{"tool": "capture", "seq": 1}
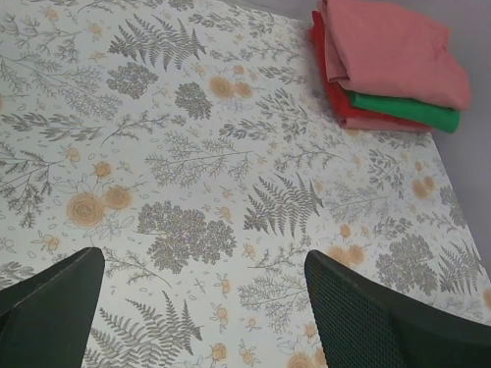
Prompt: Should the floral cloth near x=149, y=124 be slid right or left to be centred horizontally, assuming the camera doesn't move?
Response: Right

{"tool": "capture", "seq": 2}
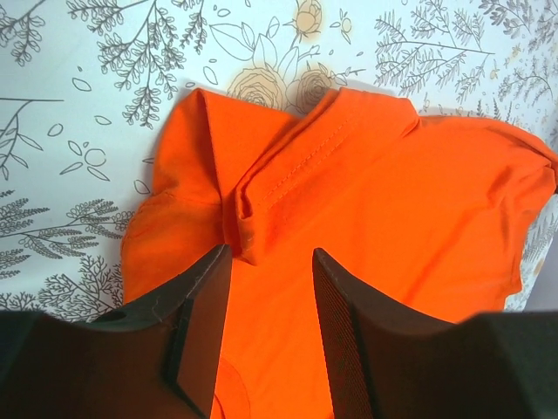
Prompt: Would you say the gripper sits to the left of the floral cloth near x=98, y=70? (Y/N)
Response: N

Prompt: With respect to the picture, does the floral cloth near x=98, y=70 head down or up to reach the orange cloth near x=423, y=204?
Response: Down

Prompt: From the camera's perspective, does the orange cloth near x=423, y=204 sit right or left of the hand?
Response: Right

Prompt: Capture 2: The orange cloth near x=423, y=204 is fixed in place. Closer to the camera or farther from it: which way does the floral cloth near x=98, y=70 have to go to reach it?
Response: Farther

